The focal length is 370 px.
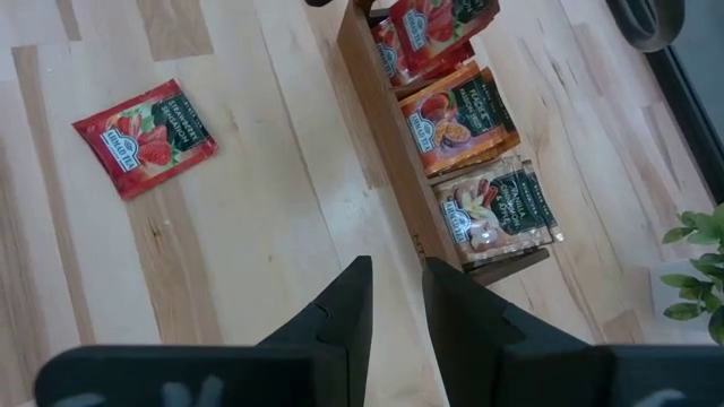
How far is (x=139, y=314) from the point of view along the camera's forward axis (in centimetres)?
24.5

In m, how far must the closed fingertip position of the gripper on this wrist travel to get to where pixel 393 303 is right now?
0.196

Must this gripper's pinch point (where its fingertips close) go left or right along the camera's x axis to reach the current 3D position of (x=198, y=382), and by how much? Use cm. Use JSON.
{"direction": "left", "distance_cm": 2.7}

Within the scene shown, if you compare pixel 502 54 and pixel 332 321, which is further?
pixel 502 54

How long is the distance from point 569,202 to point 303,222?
0.265 meters

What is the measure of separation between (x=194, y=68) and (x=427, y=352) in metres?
0.294

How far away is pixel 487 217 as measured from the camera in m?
0.269

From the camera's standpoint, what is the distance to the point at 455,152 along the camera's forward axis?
28.0cm

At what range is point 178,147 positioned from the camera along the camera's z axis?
27.1cm

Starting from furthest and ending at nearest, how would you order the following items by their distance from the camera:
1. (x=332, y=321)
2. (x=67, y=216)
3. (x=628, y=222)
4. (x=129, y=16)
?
(x=628, y=222)
(x=129, y=16)
(x=67, y=216)
(x=332, y=321)

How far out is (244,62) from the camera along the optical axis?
0.304 meters

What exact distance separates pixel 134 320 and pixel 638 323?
440 mm

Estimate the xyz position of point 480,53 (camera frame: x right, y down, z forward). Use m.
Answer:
(0.120, -0.157, 0.377)

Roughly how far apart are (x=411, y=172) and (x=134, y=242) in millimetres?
203

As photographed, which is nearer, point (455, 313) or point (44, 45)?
point (455, 313)

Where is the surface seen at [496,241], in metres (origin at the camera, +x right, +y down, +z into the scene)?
(0.096, 0.026, 0.267)

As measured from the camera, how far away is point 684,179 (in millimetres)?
419

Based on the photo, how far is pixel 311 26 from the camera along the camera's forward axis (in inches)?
12.99

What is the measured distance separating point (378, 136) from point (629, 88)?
0.330 meters

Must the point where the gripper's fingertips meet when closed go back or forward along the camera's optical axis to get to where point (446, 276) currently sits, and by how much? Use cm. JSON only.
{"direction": "back", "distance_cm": 1.8}

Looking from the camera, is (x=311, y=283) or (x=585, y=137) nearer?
(x=311, y=283)

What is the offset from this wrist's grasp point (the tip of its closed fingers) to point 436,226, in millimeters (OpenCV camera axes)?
(42, -3, 160)

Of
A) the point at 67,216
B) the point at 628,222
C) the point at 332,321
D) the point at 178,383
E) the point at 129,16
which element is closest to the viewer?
the point at 178,383

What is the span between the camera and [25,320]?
227 millimetres

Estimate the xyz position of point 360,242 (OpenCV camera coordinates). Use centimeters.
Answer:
(-0.3, 3.0, 29.9)

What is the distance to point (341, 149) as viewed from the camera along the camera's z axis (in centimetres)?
31.1

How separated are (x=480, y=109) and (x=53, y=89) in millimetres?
308
